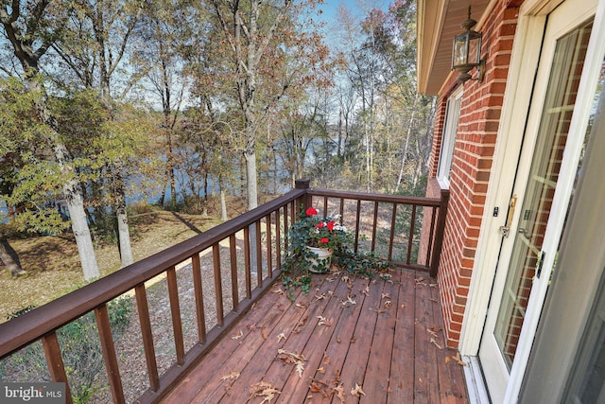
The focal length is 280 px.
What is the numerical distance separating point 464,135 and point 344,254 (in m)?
1.65

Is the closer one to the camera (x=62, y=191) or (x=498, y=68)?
(x=498, y=68)

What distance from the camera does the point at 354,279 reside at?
9.39 ft

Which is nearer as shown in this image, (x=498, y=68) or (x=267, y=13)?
(x=498, y=68)

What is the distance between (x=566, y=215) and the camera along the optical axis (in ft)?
2.62

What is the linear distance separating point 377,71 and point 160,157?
9.81m

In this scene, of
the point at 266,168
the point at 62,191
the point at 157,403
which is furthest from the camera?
the point at 266,168

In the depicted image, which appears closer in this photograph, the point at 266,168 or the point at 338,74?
the point at 338,74

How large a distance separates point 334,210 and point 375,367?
11.3 m

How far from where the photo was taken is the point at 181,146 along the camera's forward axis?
469 inches

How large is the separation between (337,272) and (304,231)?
566mm

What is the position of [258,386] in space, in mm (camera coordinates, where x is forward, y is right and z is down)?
(1624, -251, 1051)

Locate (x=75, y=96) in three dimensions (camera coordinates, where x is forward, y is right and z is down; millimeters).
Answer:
(7000, -5587, -2579)

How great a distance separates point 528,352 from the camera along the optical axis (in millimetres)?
875

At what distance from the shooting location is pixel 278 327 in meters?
2.13

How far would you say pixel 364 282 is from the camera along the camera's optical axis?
2.80 m

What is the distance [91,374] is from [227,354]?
7.26 feet

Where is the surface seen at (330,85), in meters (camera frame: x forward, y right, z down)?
(7.95, 0.78, -3.25)

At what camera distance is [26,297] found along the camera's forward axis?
24.2 ft

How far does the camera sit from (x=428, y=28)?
2.37 m

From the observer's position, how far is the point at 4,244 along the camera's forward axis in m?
8.49

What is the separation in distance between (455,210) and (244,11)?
26.7ft

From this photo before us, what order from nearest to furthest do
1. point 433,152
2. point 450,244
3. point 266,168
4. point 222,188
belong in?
point 450,244
point 433,152
point 222,188
point 266,168
